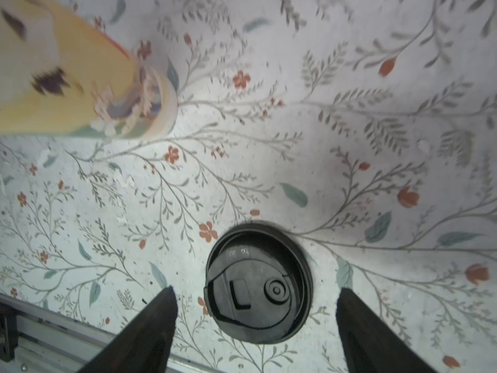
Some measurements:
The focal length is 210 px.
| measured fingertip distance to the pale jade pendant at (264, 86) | no pale jade pendant in view |
